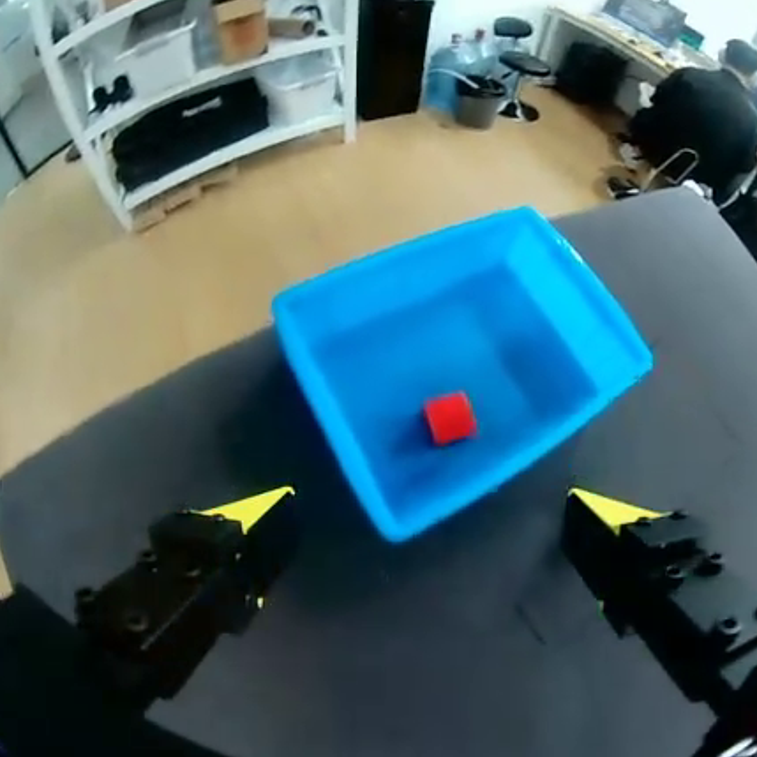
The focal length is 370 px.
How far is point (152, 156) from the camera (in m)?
1.006
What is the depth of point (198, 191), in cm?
122.9
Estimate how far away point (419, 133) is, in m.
1.573
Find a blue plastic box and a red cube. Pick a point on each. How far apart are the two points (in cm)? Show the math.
Blue plastic box: pixel (486, 307), depth ≈ 32.2 cm
Red cube: pixel (450, 417), depth ≈ 24.5 cm
Offset across the image ≈ 9.1 cm
Depth offset = 32.2 - 24.5 = 7.7 cm
Distance = √(offset across the image² + depth offset²) = √(9.1² + 7.7²) = 11.9 cm
